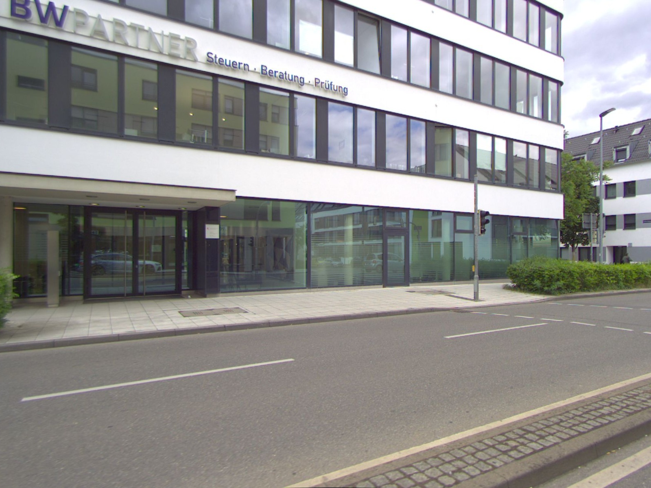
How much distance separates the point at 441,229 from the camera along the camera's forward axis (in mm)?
54783

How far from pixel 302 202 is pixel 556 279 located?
10.4 meters

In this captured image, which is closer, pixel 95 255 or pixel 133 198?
pixel 133 198

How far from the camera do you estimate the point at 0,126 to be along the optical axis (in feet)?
34.4

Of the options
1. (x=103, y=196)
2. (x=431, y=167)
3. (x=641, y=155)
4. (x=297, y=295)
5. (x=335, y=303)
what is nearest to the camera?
(x=103, y=196)

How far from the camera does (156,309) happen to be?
436 inches

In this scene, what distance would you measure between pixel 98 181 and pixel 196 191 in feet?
9.42

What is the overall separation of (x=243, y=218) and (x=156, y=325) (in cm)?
2825

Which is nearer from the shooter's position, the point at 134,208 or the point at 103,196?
the point at 103,196

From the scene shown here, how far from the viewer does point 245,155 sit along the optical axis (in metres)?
13.4

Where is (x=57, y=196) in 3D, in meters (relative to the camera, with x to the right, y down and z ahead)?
(-6.51, -1.11, 9.91)

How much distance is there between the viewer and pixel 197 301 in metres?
12.4

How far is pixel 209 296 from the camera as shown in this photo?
12.9 meters

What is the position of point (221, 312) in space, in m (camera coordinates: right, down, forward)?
(-2.70, 1.73, 10.46)

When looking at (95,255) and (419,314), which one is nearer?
(419,314)

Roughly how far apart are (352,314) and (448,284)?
360 inches

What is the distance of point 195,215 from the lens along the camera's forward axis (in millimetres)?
14218

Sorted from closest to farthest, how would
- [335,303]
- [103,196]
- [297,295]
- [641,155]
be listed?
[103,196] < [335,303] < [297,295] < [641,155]

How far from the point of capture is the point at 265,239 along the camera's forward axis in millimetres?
37659

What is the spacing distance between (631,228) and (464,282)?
1009 inches

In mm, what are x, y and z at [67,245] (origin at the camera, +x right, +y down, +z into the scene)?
(-7906, 42, 12494)

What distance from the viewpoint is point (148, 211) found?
13.4 m

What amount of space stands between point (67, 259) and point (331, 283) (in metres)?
8.60
